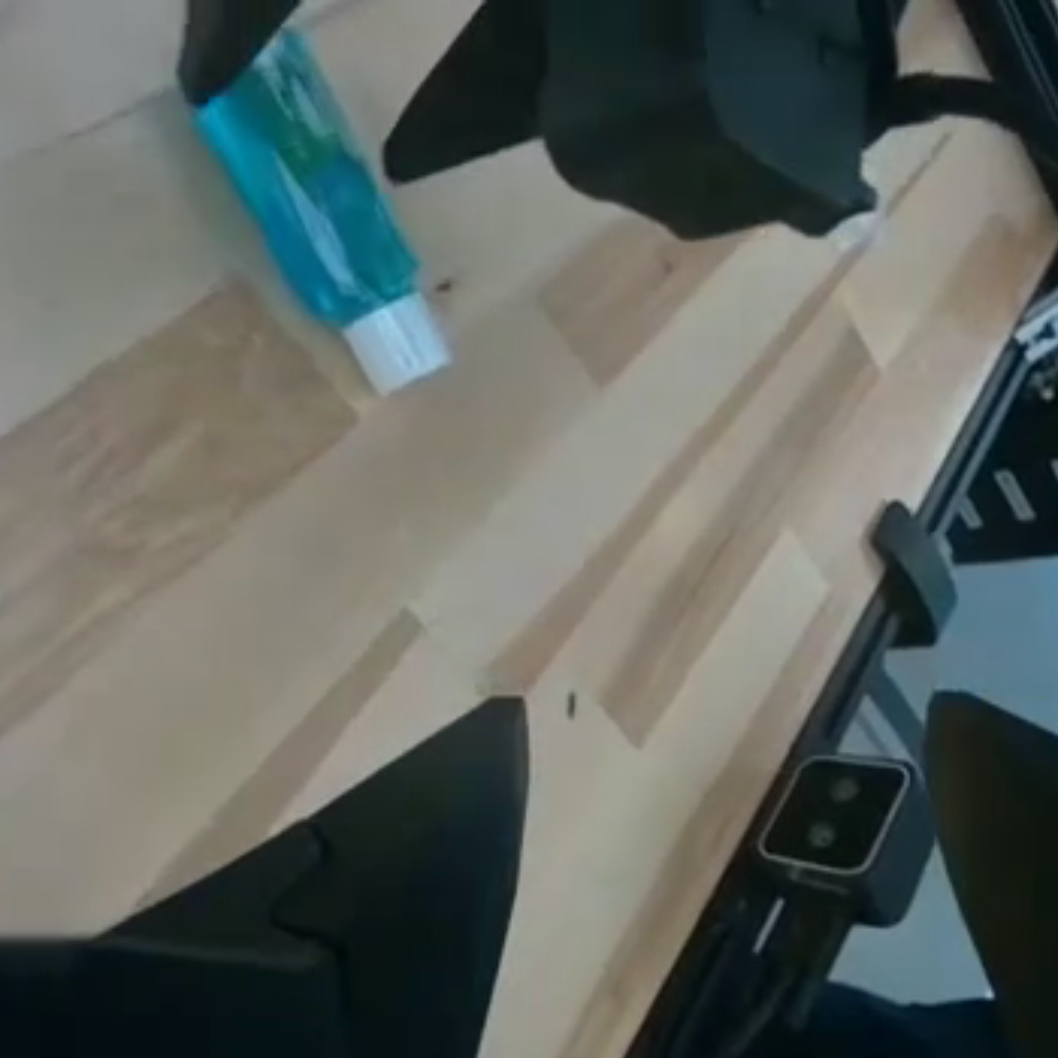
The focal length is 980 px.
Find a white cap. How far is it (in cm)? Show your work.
Position in the image: (397, 346)
Opposite edges: (360, 362), (436, 325)
Apparent span = √((436 − 360)² + (362 − 325)²) = 85 px
Physical span ≈ 2.2 cm
Distance from the camera = focal length × physical span ÷ apparent span = 980 × 2.2 ÷ 85 = 25.4 cm
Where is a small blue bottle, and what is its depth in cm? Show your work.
Position in the image: (270, 119)
Opposite edges: (255, 216), (364, 163)
Apparent span = √((364 − 255)² + (216 − 163)²) = 121 px
Physical span ≈ 3.0 cm
Distance from the camera = focal length × physical span ÷ apparent span = 980 × 3.0 ÷ 121 = 24.3 cm
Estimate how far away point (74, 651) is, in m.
0.208
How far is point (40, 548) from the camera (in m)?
0.206
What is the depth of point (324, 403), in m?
0.253
